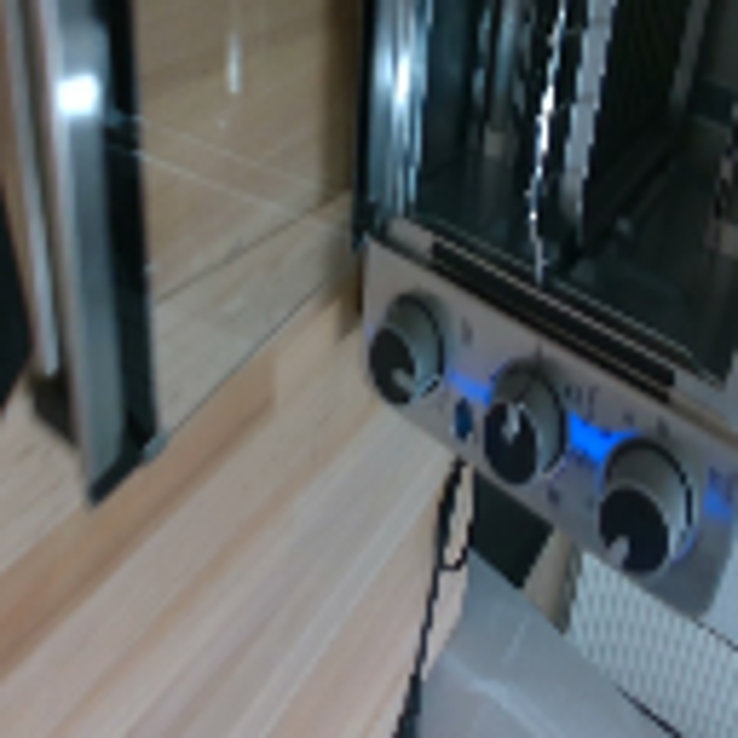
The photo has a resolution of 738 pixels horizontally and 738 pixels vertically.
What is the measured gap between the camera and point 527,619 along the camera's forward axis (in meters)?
0.849

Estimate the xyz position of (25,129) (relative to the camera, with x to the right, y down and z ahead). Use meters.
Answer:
(-0.100, -0.052, 0.209)

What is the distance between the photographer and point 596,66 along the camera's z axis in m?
0.315

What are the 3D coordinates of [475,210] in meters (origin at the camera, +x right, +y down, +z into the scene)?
(0.056, -0.063, 0.379)

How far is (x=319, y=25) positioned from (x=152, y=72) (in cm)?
9.8

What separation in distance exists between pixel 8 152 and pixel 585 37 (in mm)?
233

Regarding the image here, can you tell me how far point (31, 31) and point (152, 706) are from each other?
0.255 m

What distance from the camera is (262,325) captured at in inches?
12.62

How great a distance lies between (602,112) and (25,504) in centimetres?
27.1

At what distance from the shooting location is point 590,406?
0.327 m

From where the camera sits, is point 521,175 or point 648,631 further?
point 648,631

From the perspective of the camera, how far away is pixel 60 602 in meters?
0.287

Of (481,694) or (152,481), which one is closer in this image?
(152,481)

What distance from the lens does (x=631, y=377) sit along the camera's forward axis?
0.318m

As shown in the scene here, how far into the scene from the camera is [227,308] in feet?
1.003

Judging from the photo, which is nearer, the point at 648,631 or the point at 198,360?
the point at 198,360

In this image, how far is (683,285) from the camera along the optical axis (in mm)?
350
